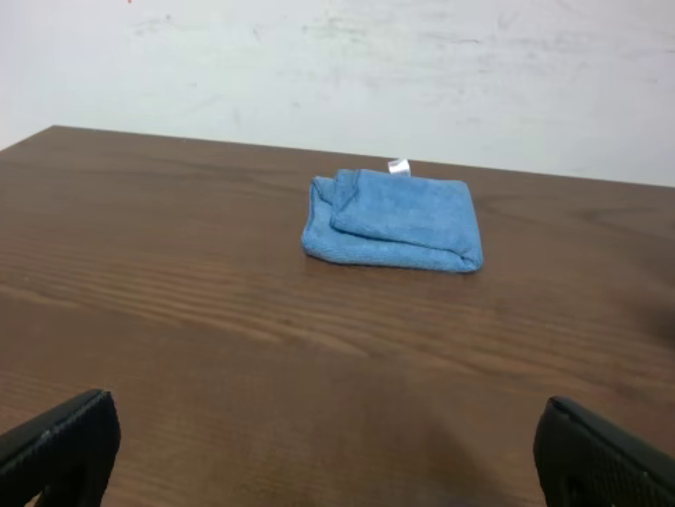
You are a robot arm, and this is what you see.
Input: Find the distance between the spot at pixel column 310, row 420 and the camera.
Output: 27.5 cm
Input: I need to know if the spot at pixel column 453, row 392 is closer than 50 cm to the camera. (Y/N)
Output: Y
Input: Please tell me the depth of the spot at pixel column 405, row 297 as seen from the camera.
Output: 37.4 cm
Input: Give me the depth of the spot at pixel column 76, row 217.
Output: 46.2 cm
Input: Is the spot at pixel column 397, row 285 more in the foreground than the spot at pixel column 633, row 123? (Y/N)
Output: Y
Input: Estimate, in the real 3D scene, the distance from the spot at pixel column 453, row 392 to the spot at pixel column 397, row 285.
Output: 11.4 cm
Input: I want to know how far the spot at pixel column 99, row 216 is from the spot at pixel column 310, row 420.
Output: 33.2 cm
